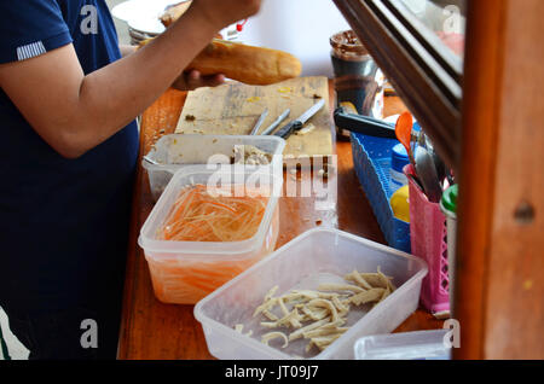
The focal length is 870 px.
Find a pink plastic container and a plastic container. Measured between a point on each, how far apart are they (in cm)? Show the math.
Pink plastic container: at (429, 246), depth: about 92.1 cm
Plastic container: at (308, 274), depth: about 101.6 cm
Gap in the image plane: about 13.0 cm
Depth gap = 101.6 - 92.1 = 9.5 cm
Distance = sqrt(gap in the image plane^2 + depth gap^2) = sqrt(13.0^2 + 9.5^2) = 16.1 cm
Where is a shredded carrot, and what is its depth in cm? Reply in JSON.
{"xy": [207, 228], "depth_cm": 102.1}
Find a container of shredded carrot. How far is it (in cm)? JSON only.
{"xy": [209, 230], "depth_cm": 102.0}
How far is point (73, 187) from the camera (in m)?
1.14
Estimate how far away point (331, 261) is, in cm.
102.1
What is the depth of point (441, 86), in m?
0.70
